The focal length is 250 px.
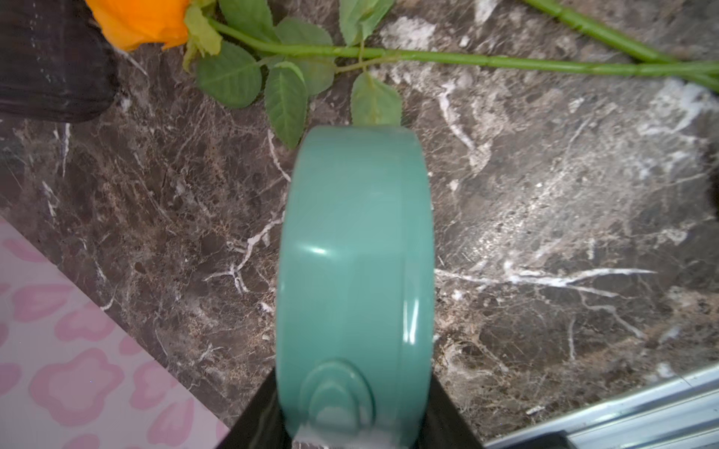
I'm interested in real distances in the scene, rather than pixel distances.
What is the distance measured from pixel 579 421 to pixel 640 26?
25.6cm

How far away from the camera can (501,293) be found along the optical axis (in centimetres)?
18.8

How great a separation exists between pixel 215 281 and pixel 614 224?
33.5 centimetres

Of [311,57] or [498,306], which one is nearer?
[311,57]

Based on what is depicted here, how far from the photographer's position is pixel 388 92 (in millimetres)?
161

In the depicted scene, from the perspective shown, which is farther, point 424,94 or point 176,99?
point 176,99

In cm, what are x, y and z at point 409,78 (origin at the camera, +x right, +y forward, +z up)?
(3.7, 15.9, 8.6)

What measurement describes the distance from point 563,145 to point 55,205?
514mm

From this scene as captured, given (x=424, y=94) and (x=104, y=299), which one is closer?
(x=424, y=94)

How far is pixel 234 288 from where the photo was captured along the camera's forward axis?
10.52 inches

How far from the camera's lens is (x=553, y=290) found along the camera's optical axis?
0.177 metres

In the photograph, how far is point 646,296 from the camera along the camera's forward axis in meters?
0.162

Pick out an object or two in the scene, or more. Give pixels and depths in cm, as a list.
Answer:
- orange rose (139,20): 14.9 cm

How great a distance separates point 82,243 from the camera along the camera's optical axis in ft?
1.048

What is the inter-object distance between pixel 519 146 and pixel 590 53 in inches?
2.01

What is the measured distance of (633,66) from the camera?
126mm

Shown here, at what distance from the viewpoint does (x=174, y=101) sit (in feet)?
0.697

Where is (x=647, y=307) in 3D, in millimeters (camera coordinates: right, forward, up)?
(194, 164, -51)
